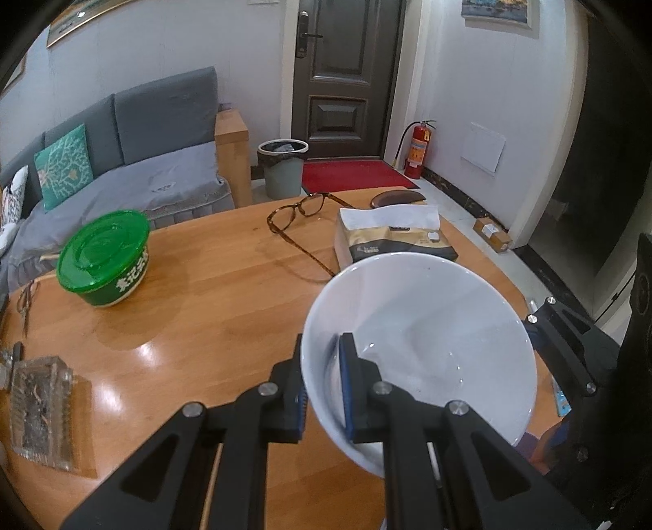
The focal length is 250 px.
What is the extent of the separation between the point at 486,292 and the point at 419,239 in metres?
0.20

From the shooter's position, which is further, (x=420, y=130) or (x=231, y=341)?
(x=420, y=130)

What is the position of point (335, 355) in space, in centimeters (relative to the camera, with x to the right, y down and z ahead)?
(0.5, 4.1, 12.5)

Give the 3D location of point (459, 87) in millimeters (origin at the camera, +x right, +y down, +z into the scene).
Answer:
(914, -1287, 1154)

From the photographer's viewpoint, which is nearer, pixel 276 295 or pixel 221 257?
pixel 276 295

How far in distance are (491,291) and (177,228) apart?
474 mm

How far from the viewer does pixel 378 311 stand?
0.15m

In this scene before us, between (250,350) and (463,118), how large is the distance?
1844mm

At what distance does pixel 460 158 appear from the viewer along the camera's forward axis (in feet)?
4.71

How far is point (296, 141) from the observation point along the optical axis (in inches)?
51.17

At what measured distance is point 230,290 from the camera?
1.033ft

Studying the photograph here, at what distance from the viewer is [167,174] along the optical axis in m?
0.86

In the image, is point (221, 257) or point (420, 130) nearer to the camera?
point (221, 257)

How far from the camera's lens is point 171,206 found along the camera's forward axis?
731mm

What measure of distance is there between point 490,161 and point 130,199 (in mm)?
1924

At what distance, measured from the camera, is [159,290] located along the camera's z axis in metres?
0.30

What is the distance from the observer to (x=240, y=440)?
2.16 inches

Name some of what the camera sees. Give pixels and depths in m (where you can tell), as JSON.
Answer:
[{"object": "green lidded tub", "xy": [106, 265]}, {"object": "glass ashtray", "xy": [39, 412]}, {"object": "tissue pack", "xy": [391, 241], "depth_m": 0.306}, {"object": "wooden table", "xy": [212, 294], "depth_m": 0.308}, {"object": "large white bowl", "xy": [424, 326], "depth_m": 0.150}]
